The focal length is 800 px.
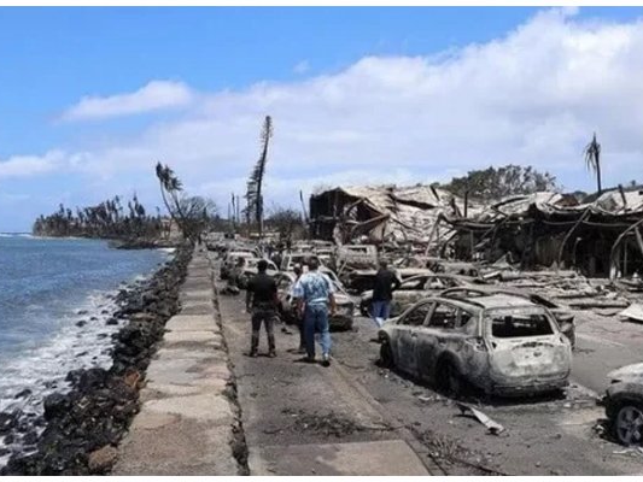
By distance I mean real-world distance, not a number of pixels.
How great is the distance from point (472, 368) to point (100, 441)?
4860 millimetres

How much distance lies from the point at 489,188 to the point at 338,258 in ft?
152

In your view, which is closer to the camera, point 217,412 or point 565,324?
point 217,412

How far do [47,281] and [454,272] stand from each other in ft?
111

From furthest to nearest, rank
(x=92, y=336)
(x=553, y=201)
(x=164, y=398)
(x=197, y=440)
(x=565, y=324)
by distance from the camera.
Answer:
(x=553, y=201) → (x=92, y=336) → (x=565, y=324) → (x=164, y=398) → (x=197, y=440)

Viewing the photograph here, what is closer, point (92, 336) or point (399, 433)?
point (399, 433)

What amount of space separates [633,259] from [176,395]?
2260 cm

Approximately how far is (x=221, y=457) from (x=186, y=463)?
1.17ft

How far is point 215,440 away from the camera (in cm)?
847

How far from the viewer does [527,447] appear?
8840 mm

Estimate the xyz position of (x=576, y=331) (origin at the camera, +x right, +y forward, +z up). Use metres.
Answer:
(5.77, 17.88, -2.06)

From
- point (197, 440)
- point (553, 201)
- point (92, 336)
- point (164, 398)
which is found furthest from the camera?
point (553, 201)

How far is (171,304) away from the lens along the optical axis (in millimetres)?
27850

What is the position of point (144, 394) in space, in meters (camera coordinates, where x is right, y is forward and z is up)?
(-2.44, 11.07, -2.12)

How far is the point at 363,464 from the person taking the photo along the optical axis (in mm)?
8084

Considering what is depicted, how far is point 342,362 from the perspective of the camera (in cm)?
1503

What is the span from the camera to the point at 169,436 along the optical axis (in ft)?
28.6

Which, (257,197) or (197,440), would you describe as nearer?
(197,440)

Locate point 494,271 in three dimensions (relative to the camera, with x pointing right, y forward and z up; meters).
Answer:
(6.61, 30.34, -1.18)

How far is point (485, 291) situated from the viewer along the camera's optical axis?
1452cm

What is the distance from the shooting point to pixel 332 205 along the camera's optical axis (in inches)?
2123

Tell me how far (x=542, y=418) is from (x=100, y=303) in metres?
30.6

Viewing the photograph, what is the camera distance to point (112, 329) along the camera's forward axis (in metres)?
27.3
